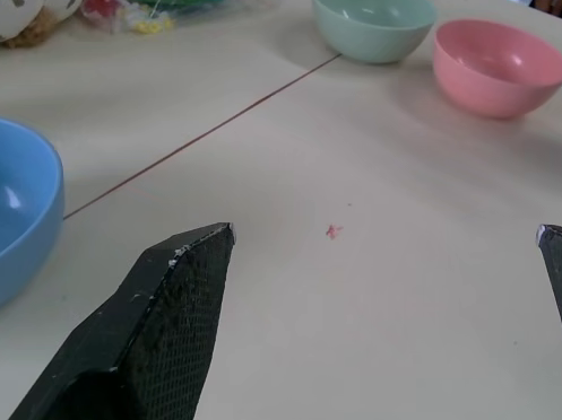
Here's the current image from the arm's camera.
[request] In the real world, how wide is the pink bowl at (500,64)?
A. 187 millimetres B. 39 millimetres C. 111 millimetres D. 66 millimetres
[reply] C.
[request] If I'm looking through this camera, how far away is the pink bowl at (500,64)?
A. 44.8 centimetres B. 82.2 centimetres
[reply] A.
